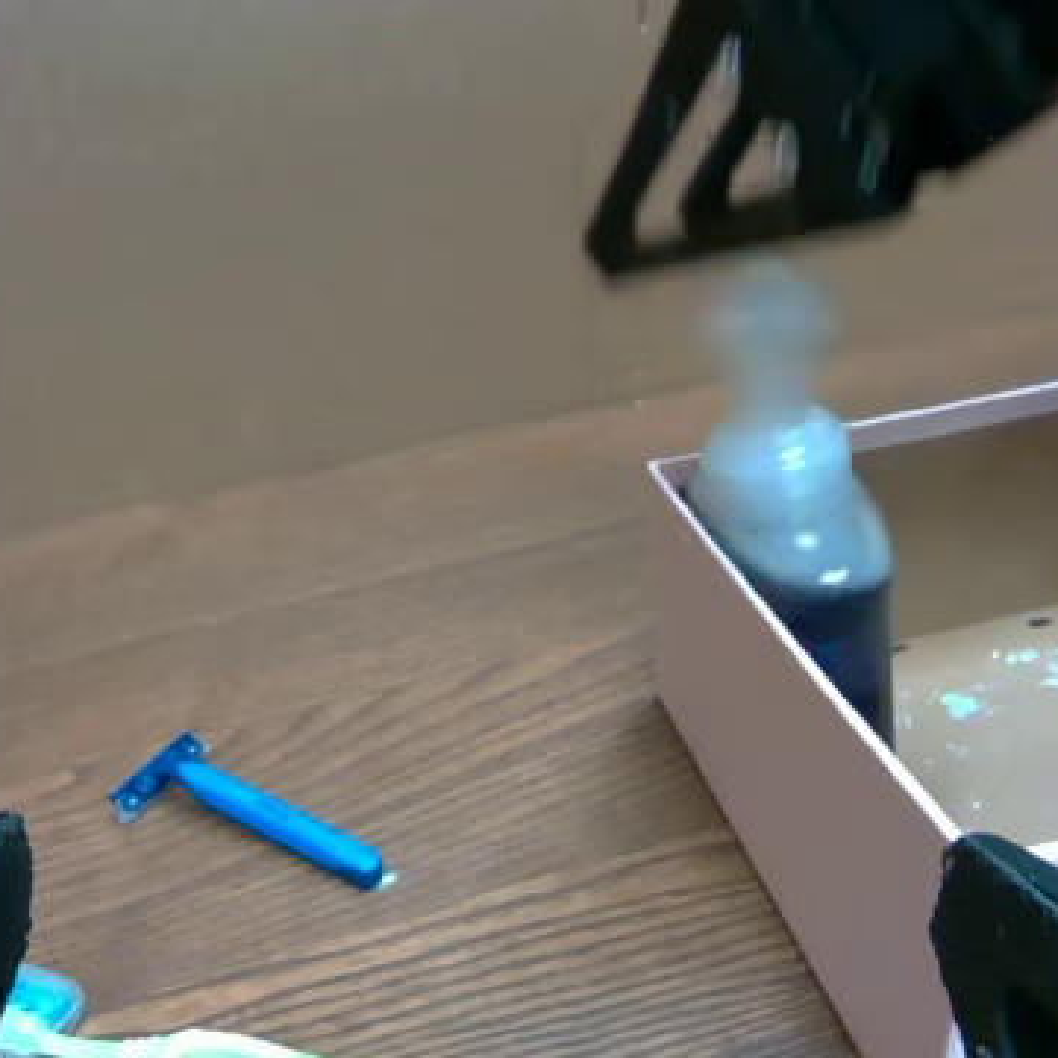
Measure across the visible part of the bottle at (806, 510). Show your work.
Physical size ~ 4.6 cm
Edge pixels: (713, 533), (867, 495)
Size in pixels = sqrt((867 - 713)**2 + (533 - 495)**2) = 159 px
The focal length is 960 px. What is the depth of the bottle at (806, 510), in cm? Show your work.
Distance = focal length * physical size / size in pixels = 960 * 4.6 / 159 = 27.8 cm
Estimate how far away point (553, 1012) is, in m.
0.268
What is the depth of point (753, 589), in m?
0.283
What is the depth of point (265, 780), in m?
0.368
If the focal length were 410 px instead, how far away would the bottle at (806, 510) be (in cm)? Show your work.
Distance = focal length * physical size / size in pixels = 410 * 4.6 / 159 = 11.9 cm
